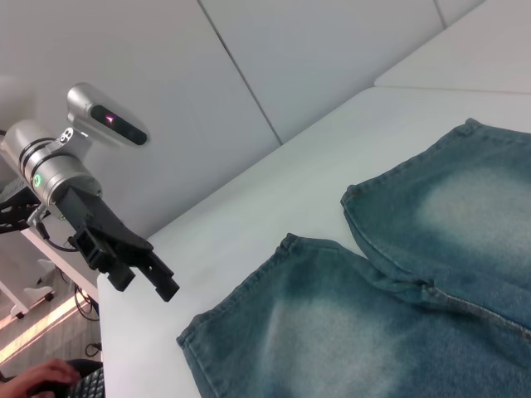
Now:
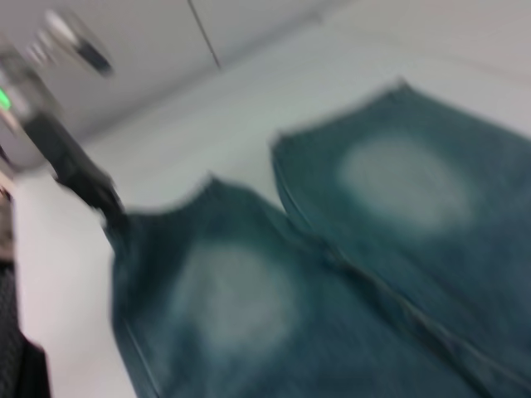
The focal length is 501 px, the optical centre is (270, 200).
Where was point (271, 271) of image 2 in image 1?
[363, 321]
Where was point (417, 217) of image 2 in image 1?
[518, 243]
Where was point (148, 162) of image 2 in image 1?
[222, 234]
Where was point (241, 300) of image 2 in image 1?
[335, 355]
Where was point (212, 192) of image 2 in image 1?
[291, 250]
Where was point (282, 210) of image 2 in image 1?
[364, 258]
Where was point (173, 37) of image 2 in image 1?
[234, 117]
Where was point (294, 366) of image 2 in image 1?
out of view
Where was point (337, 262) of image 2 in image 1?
[435, 301]
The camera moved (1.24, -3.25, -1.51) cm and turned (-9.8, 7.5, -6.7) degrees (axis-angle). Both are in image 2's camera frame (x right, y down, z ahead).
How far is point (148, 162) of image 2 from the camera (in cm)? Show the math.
Match in image 1: (222, 234)
Lens distortion: small
Corrected for the turn = (222, 234) rotated by (9.8, -7.5, 6.7) degrees = (156, 138)
Disparity in y = 138 - 162 = -24 px
Pixels from centre = 138 - 200 = -62 px
Depth = (focal length * move down - pixels from centre * move ahead) / disparity = (501 * (-3.25) - (-62) * (-1.51)) / (-24) = (-1628.25 - 93.62) / (-24) = -1721.87 / (-24) = 71.7 cm
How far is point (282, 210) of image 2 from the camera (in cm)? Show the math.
Match in image 1: (364, 258)
Lens distortion: small
Corrected for the turn = (364, 258) rotated by (9.8, -7.5, 6.7) degrees = (295, 178)
Disparity in y = 178 - 210 = -32 px
Pixels from centre = 178 - 200 = -22 px
Depth = (focal length * move down - pixels from centre * move ahead) / disparity = (501 * (-3.25) - (-22) * (-1.51)) / (-32) = (-1628.25 - 33.22) / (-32) = -1661.47 / (-32) = 51.9 cm
